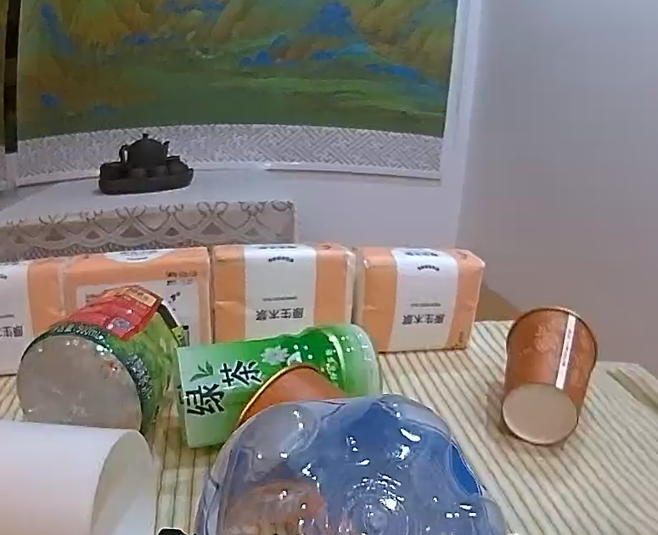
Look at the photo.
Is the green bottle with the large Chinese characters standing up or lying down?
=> The green bottle is lying on its side.
Please compute the straight-line distance between the point @ (25, 508) and the point at (570, 334). Answer in inches.
=> about 13.4 inches
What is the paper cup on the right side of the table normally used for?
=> Holding drinks
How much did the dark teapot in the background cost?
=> The photo can't show what the teapot cost.
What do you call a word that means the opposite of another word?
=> A word with the opposite meaning is called an antonym.
How much distance separates the camera from the striped table @ (636, 499) in inches?
=> about 10.2 inches
What's the distance from my viewpoint to the point @ (126, 311) in inches?
=> about 11.5 inches
